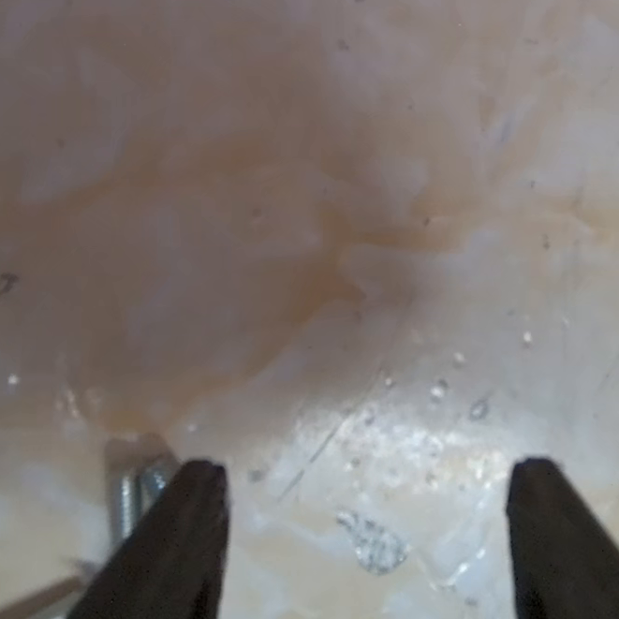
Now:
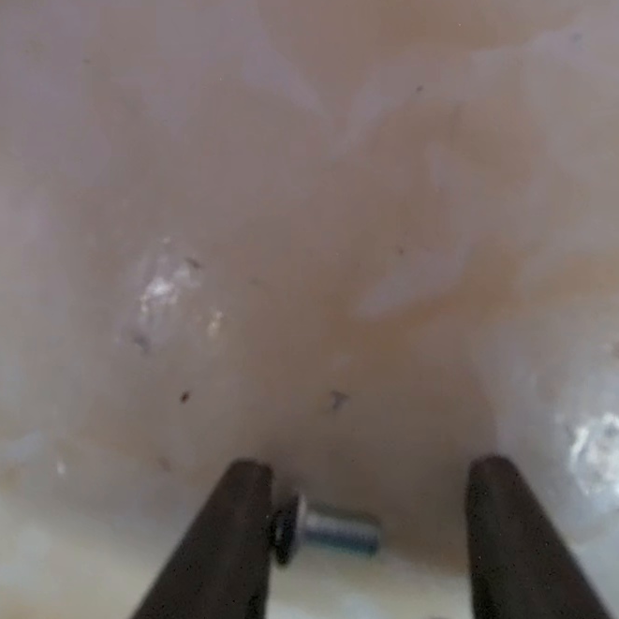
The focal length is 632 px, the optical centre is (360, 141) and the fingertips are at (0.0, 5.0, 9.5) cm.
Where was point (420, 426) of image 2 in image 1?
[88, 300]
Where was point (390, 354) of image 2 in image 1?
[56, 235]
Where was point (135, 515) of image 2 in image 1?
out of view
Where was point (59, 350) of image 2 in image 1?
out of view
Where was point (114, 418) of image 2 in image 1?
out of view
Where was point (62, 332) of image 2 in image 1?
out of view
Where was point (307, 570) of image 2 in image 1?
out of view
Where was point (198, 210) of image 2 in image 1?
out of view
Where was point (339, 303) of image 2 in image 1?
[6, 192]
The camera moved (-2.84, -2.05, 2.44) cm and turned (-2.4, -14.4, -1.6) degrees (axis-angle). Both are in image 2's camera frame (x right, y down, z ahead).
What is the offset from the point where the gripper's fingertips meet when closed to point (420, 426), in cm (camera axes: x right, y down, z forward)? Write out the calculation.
Match in image 1: (88, 300)
Lens distortion: small
With the camera's turn undone = (88, 300) rotated by (2.4, 14.4, 1.6) degrees = (259, 257)
Disparity in y = 257 - 426 = -169 px
Pixels from centre = 257 - 141 = 116 px
Depth = (focal length * move down - pixels from centre * move ahead) / disparity = (632 * (-2.05) - 116 * 2.44) / (-169) = (-1295.6 - 283.04) / (-169) = -1578.64 / (-169) = 9.3 cm
Right of the camera ~ 0.9 cm
Down from the camera ~ 4.0 cm
Offset = (right, down, depth) - fingertips = (0.9, 4.0, 9.3) - (0.0, 5.0, 9.5) = (0.9, -1.0, -0.2) cm
Between the fingers? maybe
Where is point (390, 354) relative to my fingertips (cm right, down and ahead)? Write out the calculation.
Match in image 1: (56, 235)
Lens distortion: small
With the camera's turn undone = (56, 235) rotated by (2.4, 14.4, 1.6) degrees = (233, 196)
Disparity in y = 196 - 354 = -158 px
Pixels from centre = 196 - 141 = 55 px
Depth = (focal length * move down - pixels from centre * move ahead) / disparity = (632 * (-2.05) - 55 * 2.44) / (-158) = (-1295.6 - 134.2) / (-158) = -1429.8 / (-158) = 9.0 cm
Right of the camera ~ 0.4 cm
Down from the camera ~ 2.9 cm
Offset = (right, down, depth) - fingertips = (0.4, 2.9, 9.0) - (0.0, 5.0, 9.5) = (0.4, -2.1, -0.5) cm
Between the fingers? no
